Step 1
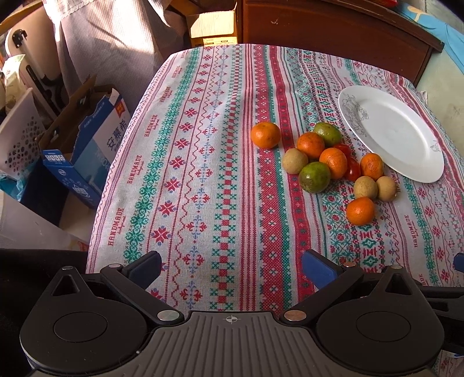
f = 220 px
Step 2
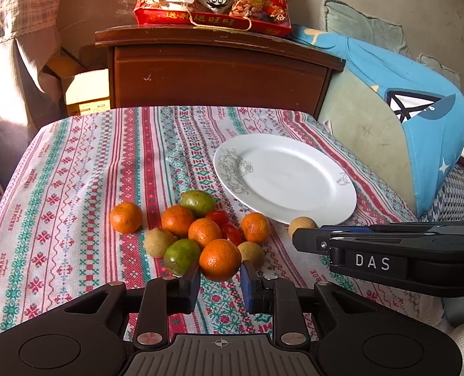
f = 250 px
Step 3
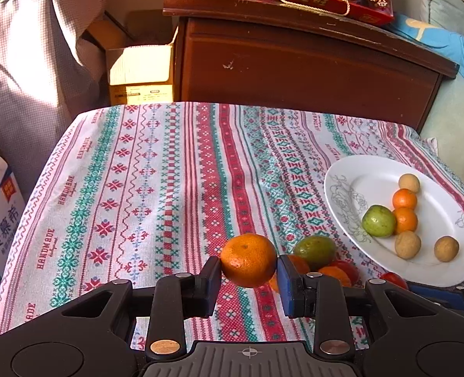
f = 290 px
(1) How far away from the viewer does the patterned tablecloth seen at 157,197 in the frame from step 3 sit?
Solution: It's 10.5 inches away.
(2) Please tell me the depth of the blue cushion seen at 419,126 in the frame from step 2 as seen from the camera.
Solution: 11.8 inches.
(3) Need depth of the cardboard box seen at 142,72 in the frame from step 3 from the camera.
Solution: Looks like 19.3 inches.
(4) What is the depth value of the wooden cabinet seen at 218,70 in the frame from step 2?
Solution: Estimated at 16.7 inches.
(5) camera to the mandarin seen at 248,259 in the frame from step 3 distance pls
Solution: Its depth is about 5.7 inches.
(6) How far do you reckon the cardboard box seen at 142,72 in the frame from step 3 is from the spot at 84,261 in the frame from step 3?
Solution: Approximately 15.7 inches.
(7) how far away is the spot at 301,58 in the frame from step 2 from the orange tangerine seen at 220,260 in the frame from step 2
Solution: 17.5 inches or so.
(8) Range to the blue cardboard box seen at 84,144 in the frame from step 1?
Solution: 14.8 inches, roughly.
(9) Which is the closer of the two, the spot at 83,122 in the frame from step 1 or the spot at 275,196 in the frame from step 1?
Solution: the spot at 275,196 in the frame from step 1
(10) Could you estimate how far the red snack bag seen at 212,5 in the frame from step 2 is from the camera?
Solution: Its depth is about 19.0 inches.
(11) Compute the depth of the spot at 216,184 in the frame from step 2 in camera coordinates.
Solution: I'd estimate 12.1 inches.
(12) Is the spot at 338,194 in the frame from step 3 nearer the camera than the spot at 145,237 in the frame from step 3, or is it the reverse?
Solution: The spot at 145,237 in the frame from step 3 is the nearer one.
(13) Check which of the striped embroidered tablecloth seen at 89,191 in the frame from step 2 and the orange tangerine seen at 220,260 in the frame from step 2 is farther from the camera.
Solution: the striped embroidered tablecloth
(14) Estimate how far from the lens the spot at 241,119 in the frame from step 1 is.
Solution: 10.4 inches.
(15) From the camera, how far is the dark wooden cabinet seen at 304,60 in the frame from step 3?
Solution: That's 15.0 inches.
